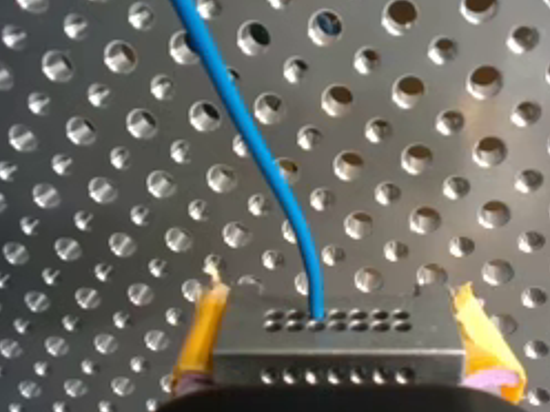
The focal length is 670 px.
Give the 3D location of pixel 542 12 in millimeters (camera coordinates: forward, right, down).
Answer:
(164, 67, -49)

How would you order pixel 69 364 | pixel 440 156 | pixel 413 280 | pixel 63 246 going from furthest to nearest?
pixel 69 364
pixel 63 246
pixel 413 280
pixel 440 156

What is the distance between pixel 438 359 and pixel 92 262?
0.525 feet

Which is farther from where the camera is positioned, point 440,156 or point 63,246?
point 63,246

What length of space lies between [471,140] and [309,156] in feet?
0.153

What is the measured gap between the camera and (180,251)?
0.223 metres

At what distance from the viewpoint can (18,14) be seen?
197mm

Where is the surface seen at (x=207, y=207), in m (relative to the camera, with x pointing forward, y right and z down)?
(0.216, -0.022, 0.000)

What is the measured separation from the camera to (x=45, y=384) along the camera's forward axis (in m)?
0.266

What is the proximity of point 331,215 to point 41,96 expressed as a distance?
95mm

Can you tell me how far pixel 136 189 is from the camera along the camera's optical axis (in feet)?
0.706

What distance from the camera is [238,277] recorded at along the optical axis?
0.222 meters

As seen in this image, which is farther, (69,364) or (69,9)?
(69,364)

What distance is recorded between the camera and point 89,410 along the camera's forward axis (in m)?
0.268

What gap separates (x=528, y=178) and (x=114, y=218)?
13.0cm

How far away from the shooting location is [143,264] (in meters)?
0.229

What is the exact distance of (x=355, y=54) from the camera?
0.590ft
